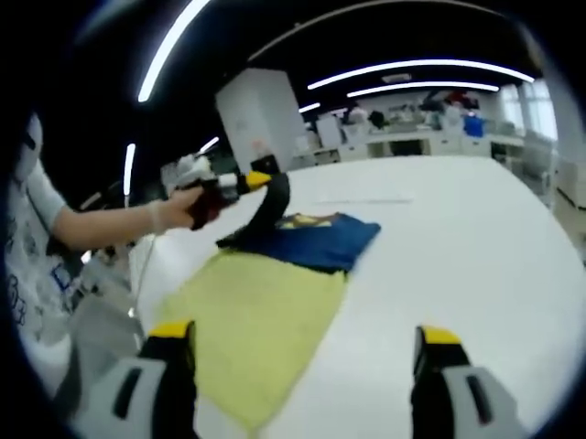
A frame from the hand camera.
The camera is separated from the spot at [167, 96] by 2.3 m.
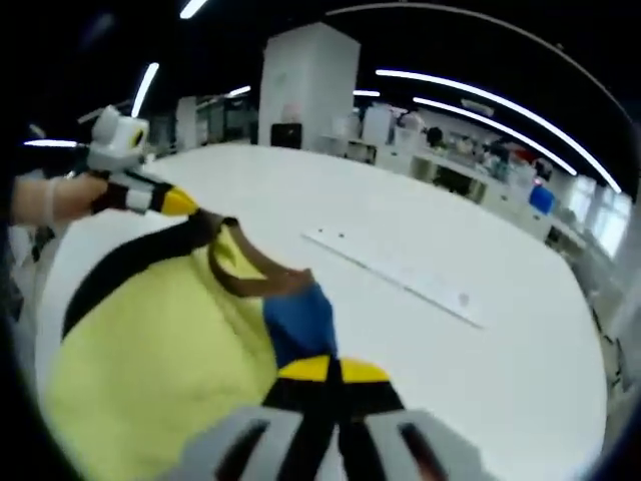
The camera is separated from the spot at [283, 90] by 2.0 m.
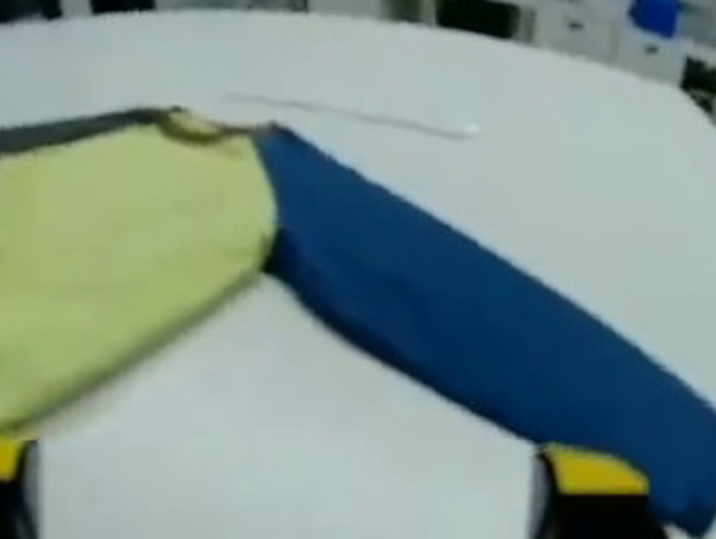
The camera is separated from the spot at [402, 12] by 2.4 m.
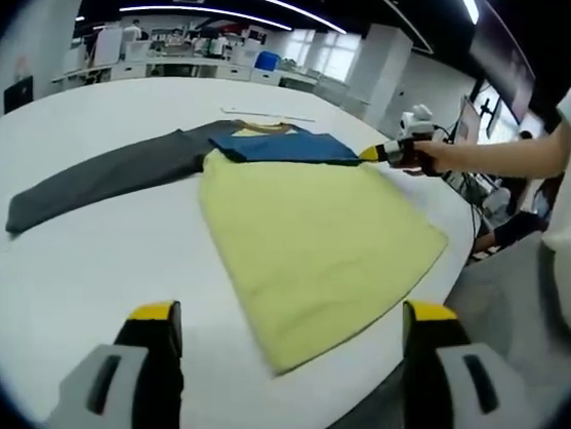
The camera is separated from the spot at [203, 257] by 0.2 m.
